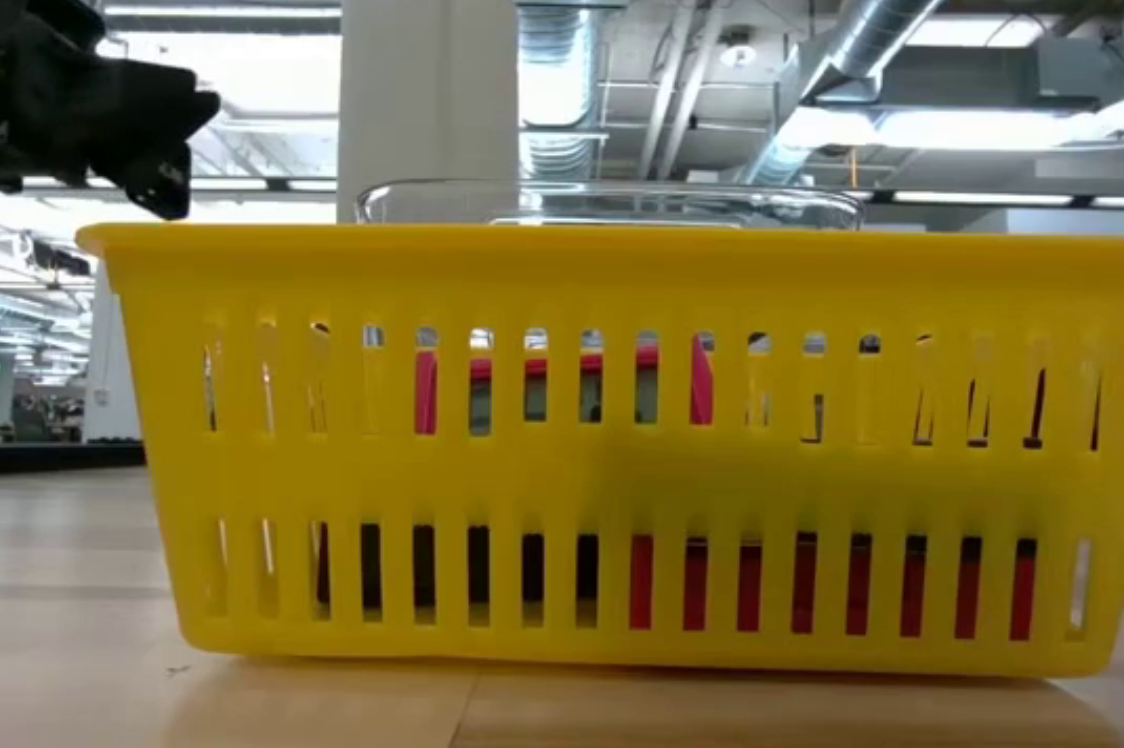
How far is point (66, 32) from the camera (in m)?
0.40
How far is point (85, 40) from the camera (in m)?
0.41
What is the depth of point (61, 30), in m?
0.40
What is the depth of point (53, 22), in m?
0.39
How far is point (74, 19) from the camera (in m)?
0.40
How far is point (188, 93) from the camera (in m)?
0.36
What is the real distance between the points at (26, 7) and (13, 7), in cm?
0.6
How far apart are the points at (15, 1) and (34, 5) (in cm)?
0.9
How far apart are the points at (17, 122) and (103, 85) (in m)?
0.05
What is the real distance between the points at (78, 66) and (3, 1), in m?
0.07
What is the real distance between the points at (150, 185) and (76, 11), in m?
0.10
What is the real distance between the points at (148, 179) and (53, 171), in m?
0.05
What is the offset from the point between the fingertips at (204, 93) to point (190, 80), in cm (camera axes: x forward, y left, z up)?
-1.3, 0.1, 0.2
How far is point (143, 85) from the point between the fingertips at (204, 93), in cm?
2.8
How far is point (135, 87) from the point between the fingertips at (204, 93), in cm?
3.2
